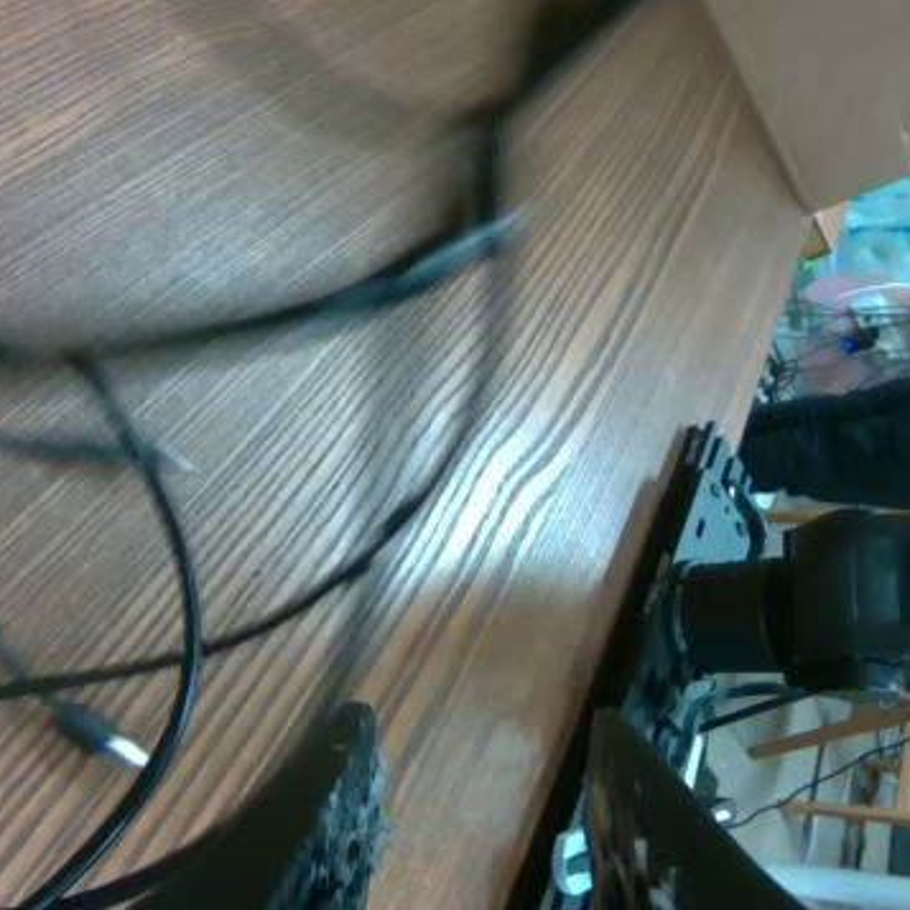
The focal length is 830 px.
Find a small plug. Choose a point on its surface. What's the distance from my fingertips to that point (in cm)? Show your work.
Where the fingertips would meet: pixel (485, 746), depth ≈ 9.5 cm
Small plug: pixel (80, 722), depth ≈ 26.0 cm
Ahead = object depth - fingertip depth = 26.0 - 9.5 = 16.5 cm
Right of the fingertips ≈ -13.0 cm
Down from the fingertips ≈ 5.1 cm
Straight-line distance = √(ahead² + right² + down²) = √(16.5² + (-13.0)² + 5.1²) = 21.6 cm
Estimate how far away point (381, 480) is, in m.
0.368
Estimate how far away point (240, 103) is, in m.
0.350
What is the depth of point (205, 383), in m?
0.315
